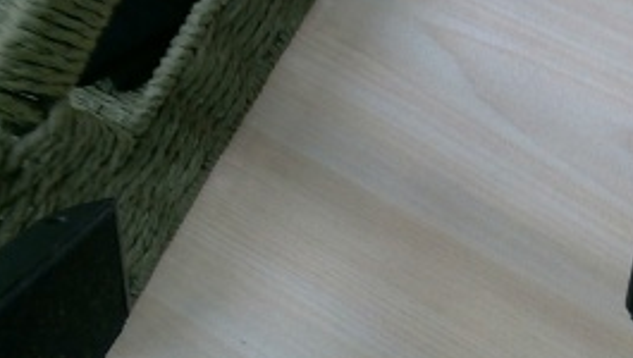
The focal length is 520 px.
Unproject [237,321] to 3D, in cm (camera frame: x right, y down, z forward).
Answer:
(-3.2, 5.7, 20.9)

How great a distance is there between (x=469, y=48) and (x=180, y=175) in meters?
0.12

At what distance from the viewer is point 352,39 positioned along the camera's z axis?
21.4 centimetres

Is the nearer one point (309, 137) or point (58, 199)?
point (58, 199)

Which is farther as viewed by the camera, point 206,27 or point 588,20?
point 588,20

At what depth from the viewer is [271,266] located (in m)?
0.21

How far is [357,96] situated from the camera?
21.1 centimetres

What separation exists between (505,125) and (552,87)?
0.077ft

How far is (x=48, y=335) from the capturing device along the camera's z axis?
69 mm

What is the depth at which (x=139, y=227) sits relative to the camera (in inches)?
7.29

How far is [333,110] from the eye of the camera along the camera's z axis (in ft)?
0.70

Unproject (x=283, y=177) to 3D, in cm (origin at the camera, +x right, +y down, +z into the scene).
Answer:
(-1.3, 0.0, 21.2)

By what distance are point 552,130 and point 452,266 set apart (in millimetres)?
65

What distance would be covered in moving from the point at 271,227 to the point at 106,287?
12.8cm

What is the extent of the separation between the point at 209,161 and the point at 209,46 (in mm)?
62

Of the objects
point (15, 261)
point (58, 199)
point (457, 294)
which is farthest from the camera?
point (457, 294)

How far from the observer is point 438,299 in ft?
0.64

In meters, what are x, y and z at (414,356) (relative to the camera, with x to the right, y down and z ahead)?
(0.037, 0.068, 0.195)

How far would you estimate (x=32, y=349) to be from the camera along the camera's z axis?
0.216ft

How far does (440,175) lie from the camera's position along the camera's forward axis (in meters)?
0.20

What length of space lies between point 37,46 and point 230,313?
0.439 feet

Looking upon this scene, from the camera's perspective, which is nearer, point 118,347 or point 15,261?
point 15,261

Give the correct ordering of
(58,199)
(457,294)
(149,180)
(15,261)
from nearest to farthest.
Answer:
(15,261)
(58,199)
(149,180)
(457,294)
